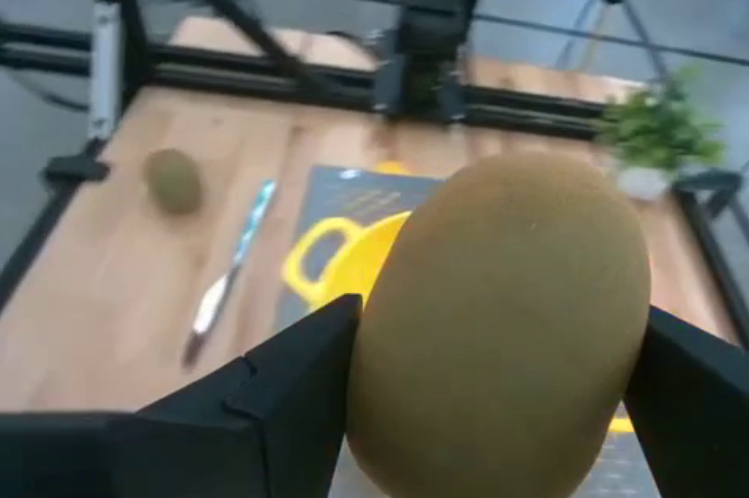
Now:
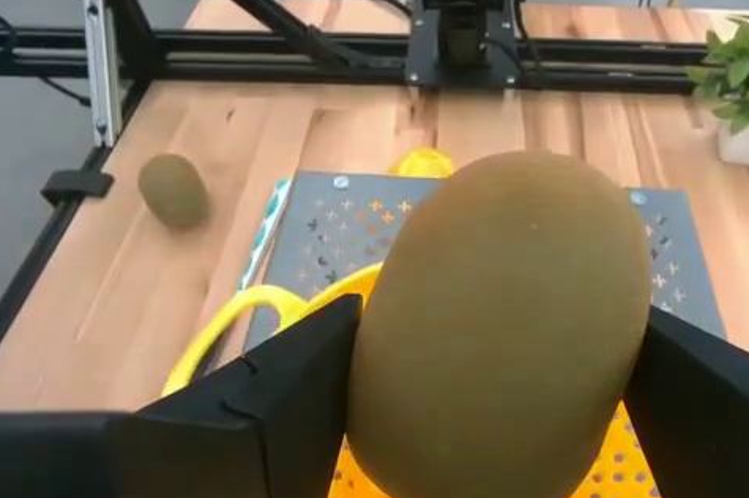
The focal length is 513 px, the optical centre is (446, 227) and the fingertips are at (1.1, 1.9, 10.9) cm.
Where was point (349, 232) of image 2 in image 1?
[351, 217]
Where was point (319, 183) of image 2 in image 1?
[325, 175]
